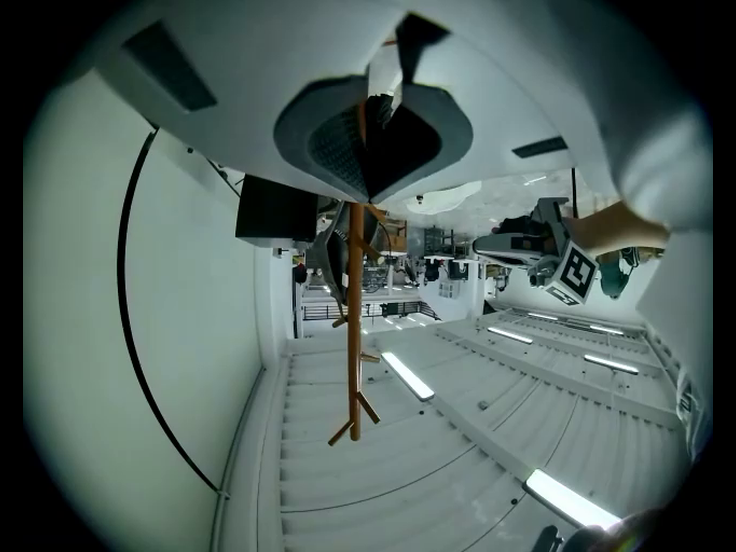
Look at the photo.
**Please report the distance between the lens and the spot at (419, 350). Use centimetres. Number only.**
322

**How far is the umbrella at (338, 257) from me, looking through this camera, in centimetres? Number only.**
37

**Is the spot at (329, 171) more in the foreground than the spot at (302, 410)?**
yes

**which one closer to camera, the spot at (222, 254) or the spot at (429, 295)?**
spot at (222, 254)

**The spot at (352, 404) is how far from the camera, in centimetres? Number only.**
37

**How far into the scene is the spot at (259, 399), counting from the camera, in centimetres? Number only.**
135

